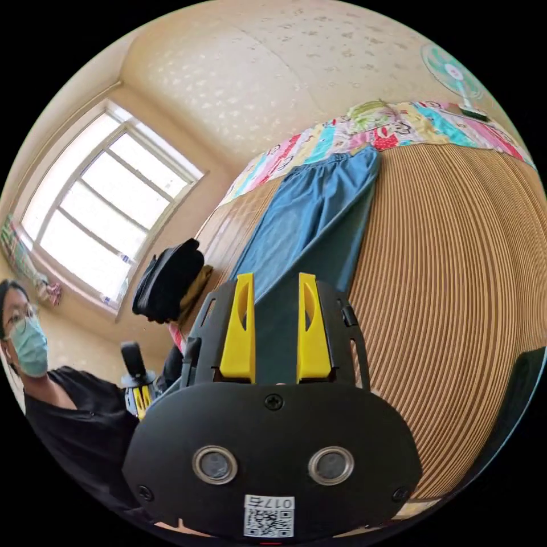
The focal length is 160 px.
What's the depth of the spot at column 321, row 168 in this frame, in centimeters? 54.5 centimeters
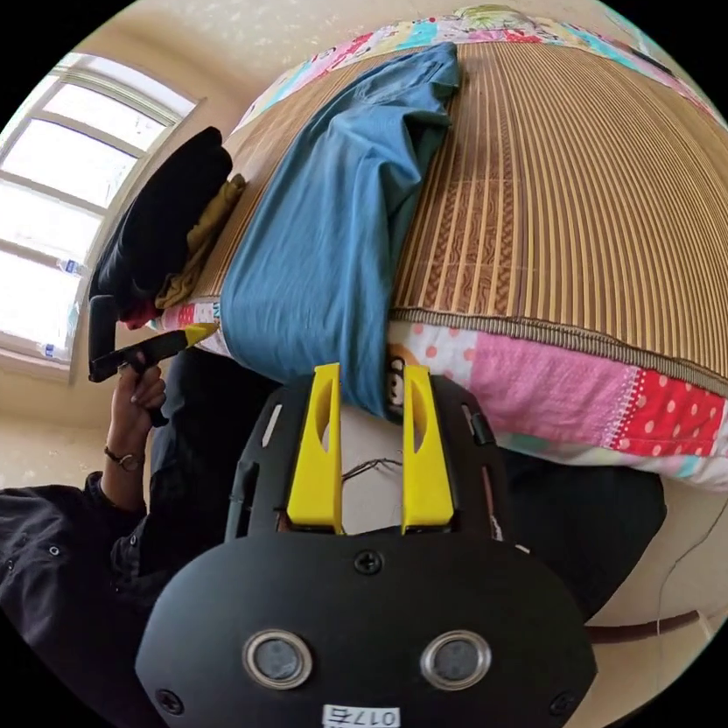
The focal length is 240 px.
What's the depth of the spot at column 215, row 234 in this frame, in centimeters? 47.9 centimeters
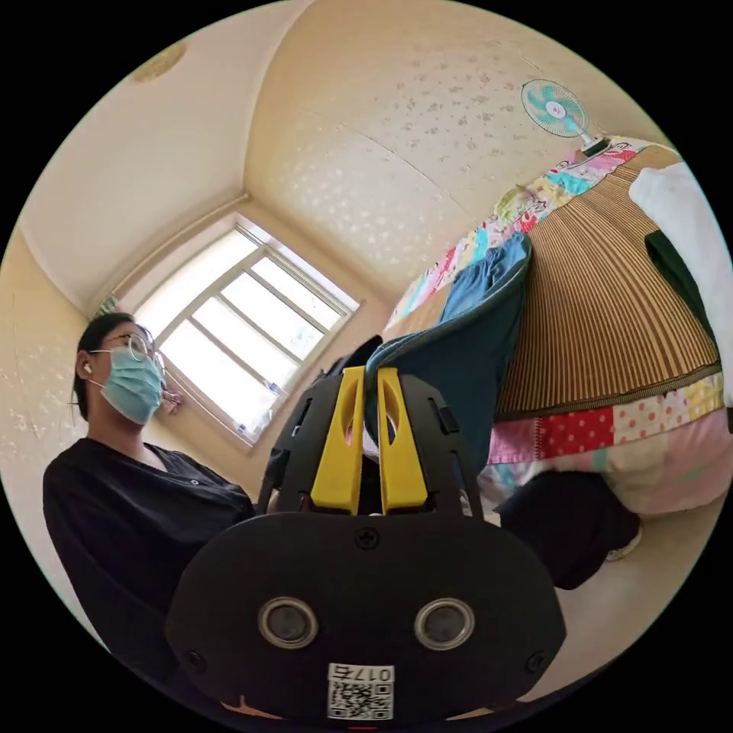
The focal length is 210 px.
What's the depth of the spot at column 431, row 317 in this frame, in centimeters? 113.1 centimeters
